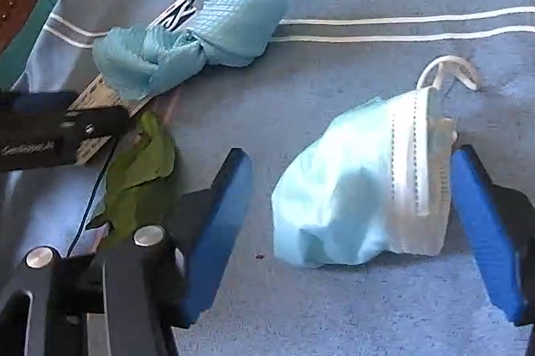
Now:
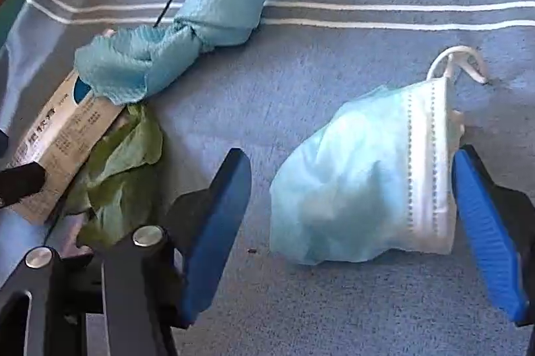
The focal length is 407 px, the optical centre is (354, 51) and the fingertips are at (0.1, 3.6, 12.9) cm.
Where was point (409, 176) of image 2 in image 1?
[393, 181]
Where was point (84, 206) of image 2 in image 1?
[104, 219]
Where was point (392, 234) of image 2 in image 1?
[383, 237]
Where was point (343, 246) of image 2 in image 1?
[339, 250]
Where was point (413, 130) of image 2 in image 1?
[397, 138]
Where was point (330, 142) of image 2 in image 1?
[324, 152]
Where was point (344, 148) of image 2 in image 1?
[337, 157]
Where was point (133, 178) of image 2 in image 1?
[147, 191]
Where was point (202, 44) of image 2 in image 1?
[208, 60]
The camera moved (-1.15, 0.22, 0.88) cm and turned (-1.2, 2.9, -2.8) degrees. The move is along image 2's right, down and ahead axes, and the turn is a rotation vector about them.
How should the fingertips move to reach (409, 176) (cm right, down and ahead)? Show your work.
Match in image 1: (393, 181)
Lens distortion: small
With the camera's turn undone = (393, 181) rotated by (1.2, -2.9, 2.8) degrees = (366, 173)
Disparity in x = 366 - 409 = -43 px
Pixels from centre = 366 - 354 = 12 px
Depth = (focal length * move right - pixels from centre * move ahead) / disparity = (407 * (-1.15) - 12 * 0.88) / (-43) = (-468.05 - 10.56) / (-43) = -478.61 / (-43) = 11.1 cm
Right of the camera = (x - centre x) * depth / focal length = (409 - 354) * 11.1 / 407 = 1.5 cm
Down from the camera = (y - centre y) * depth / focal length = (176 - 51) * 11.1 / 407 = 3.4 cm
Offset = (right, down, depth) - fingertips = (1.5, 3.4, 11.1) - (0.1, 3.6, 12.9) = (1.4, -0.2, -1.8) cm
If I closed now, would that point be between the fingertips? yes
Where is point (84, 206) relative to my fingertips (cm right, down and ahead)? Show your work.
Match in image 1: (104, 219)
Lens distortion: too large to triangulate
Depth by eye: about 15.8 cm
Right of the camera: about -13.4 cm
Down from the camera: about 7.6 cm
Offset = (right, down, depth) - fingertips = (-13.4, 7.6, 15.8) - (0.1, 3.6, 12.9) = (-13.5, 4.0, 2.9) cm
If I closed now, would that point be between the fingertips? no
